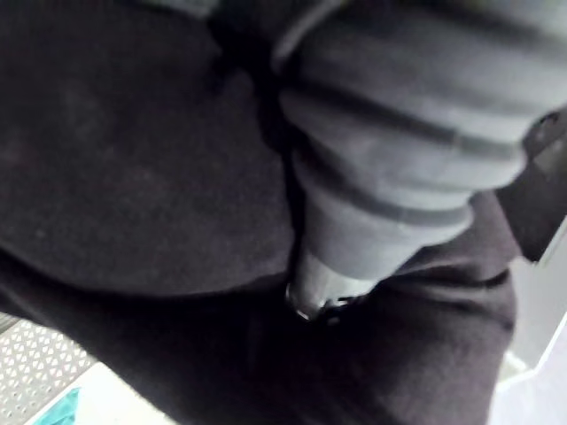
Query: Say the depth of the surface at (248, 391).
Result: 81 mm
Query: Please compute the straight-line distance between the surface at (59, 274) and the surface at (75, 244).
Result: 11 mm
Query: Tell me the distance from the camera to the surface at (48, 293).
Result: 80 mm
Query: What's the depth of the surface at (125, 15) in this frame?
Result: 66 mm
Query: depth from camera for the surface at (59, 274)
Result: 76 mm
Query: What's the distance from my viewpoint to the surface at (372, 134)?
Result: 54 mm
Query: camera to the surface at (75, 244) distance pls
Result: 73 mm
